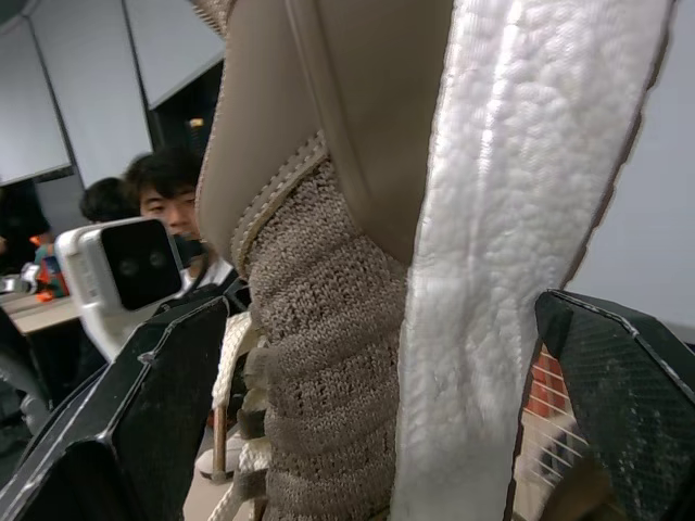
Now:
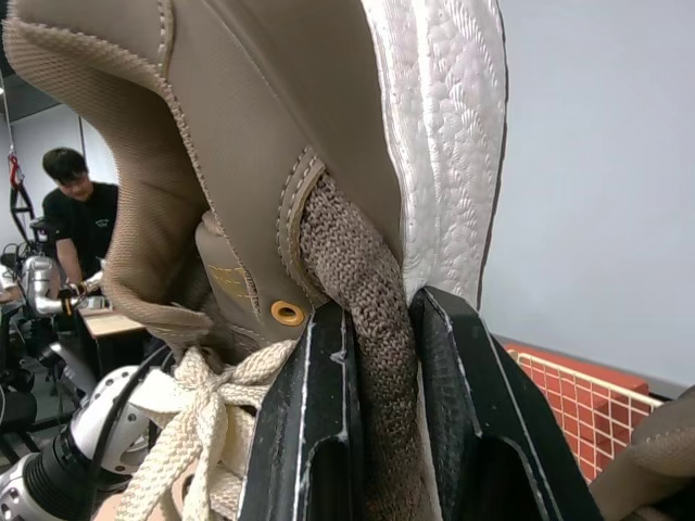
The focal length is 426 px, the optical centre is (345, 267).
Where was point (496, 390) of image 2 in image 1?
on the gripper
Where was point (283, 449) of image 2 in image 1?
on the gripper
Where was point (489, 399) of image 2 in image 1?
on the gripper
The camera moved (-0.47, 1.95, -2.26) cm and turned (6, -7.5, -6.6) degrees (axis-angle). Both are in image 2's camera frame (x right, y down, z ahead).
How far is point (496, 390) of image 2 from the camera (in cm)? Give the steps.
Match in image 1: it moves with the camera, so can't triangulate
Depth by eye ≈ 6.5 cm
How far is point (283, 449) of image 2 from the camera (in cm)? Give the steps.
Match in image 1: it moves with the camera, so can't triangulate
Depth by eye ≈ 6.1 cm
